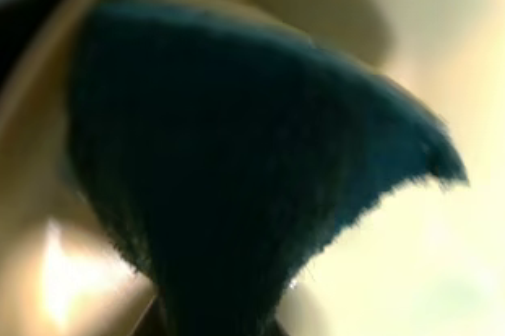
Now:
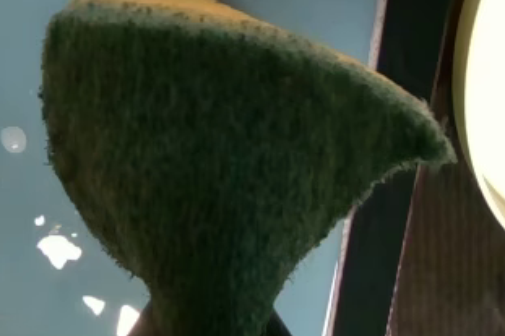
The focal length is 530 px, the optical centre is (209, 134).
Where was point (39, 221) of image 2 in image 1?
out of view
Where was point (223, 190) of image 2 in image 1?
moved
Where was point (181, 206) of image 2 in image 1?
moved
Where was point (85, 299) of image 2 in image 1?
out of view
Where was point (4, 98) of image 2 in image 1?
out of view
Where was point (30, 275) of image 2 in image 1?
out of view
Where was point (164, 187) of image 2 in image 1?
moved
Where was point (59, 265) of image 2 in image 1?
out of view
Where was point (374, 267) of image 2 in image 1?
out of view
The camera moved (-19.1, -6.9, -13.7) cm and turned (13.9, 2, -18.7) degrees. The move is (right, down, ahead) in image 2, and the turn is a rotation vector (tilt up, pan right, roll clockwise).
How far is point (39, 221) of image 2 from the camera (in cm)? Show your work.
Same point in image 1: out of view, so can't triangulate
Depth by eye ≈ 20.1 cm
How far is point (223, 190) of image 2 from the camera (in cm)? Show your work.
Same point in image 1: it moved, so can't triangulate
Depth by eye ≈ 7.1 cm
